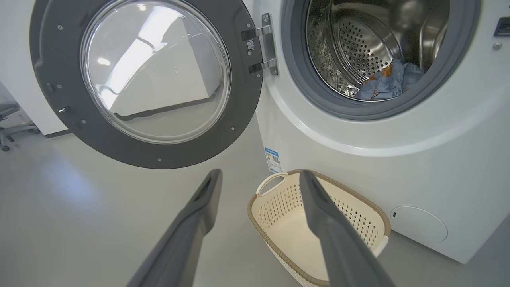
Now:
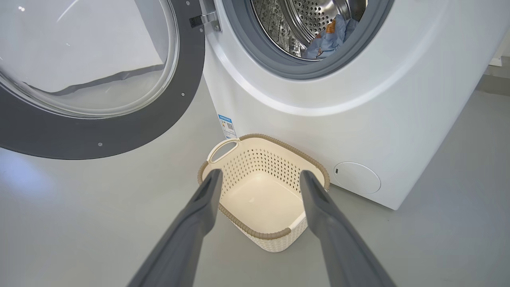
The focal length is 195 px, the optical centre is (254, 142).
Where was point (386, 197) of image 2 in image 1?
[454, 249]
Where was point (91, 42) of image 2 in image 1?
[171, 84]
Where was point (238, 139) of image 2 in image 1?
[286, 174]
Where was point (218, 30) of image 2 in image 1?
[276, 74]
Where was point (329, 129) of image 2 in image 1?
[389, 171]
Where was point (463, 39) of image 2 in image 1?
out of view
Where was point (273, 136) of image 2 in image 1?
[323, 173]
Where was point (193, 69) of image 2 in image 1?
[250, 107]
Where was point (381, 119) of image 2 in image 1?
[451, 165]
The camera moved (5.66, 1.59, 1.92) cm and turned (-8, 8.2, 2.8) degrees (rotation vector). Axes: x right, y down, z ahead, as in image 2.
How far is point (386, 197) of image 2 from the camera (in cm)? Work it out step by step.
In image 1: (454, 249)
Lens distortion: too large to triangulate
Depth by eye: about 42.0 cm
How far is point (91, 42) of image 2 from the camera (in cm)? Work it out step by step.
In image 1: (171, 84)
Lens distortion: too large to triangulate
Depth by eye: about 32.7 cm
